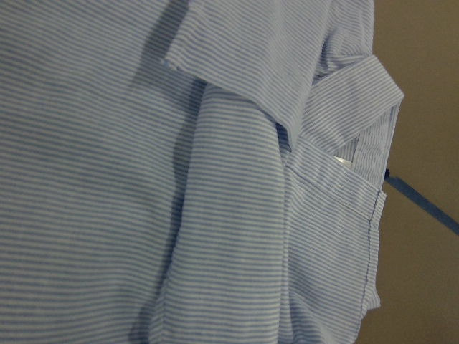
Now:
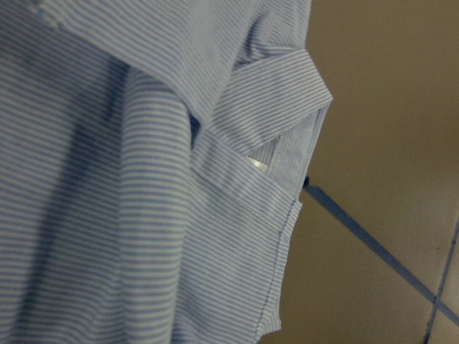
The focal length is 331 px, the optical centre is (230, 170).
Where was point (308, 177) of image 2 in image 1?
[388, 169]
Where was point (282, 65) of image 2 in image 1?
[355, 72]
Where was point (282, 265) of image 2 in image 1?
[376, 249]
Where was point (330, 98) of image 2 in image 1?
[402, 95]
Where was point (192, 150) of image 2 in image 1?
[290, 153]
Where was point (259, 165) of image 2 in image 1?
[344, 161]
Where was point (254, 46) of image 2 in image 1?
[328, 59]
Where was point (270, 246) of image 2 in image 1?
[362, 232]
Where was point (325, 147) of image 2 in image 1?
[401, 141]
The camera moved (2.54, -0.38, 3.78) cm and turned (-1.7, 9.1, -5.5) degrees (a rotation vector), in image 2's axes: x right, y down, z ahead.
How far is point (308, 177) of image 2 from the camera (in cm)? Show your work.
Same point in image 1: (388, 169)
Lens distortion: small
Corrected for the turn = (388, 169) rotated by (1.7, -9.1, 5.5) degrees = (327, 171)
Parallax in x = 327 - 308 = 19 px
Pixels from centre = 327 - 230 = 97 px
Depth = (focal length · move right - pixels from centre · move ahead) / parallax = (331 · 2.54 - 97 · 3.78) / 19 = (840.74 - 366.66) / 19 = 474.08 / 19 = 25.0 cm
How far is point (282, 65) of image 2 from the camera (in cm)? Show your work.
Same point in image 1: (355, 72)
Lens distortion: small
Corrected for the turn = (355, 72) rotated by (1.7, -9.1, 5.5) degrees = (307, 76)
Parallax in x = 307 - 282 = 25 px
Pixels from centre = 307 - 230 = 77 px
Depth = (focal length · move right - pixels from centre · move ahead) / parallax = (331 · 2.54 - 77 · 3.78) / 25 = (840.74 - 291.06) / 25 = 549.68 / 25 = 22.0 cm
